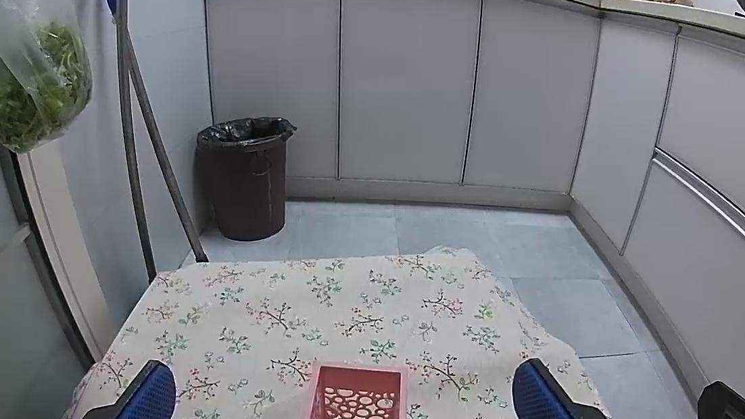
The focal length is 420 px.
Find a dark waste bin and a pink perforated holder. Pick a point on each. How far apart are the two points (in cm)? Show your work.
Dark waste bin: at (238, 154), depth: about 103.1 cm
Pink perforated holder: at (355, 416), depth: about 36.0 cm
Difference in the image plane: about 48.9 cm
Depth difference = 103.1 - 36.0 = 67.1 cm
Total distance = sqrt(difference in the image plane^2 + depth difference^2) = sqrt(48.9^2 + 67.1^2) = 83.0 cm
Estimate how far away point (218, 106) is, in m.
1.216
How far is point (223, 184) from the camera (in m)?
1.092
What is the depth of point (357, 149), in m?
1.284
